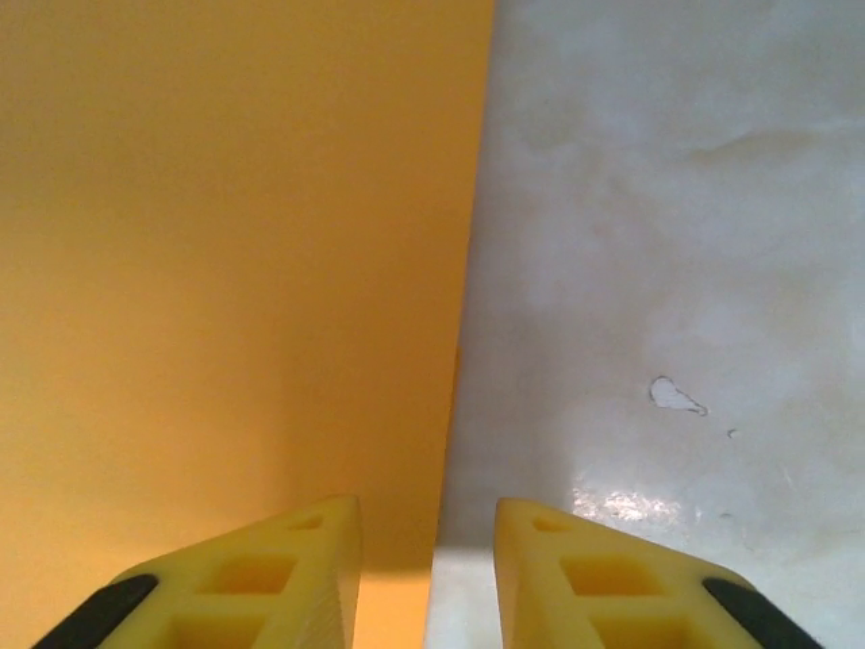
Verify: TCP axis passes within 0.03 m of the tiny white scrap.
no
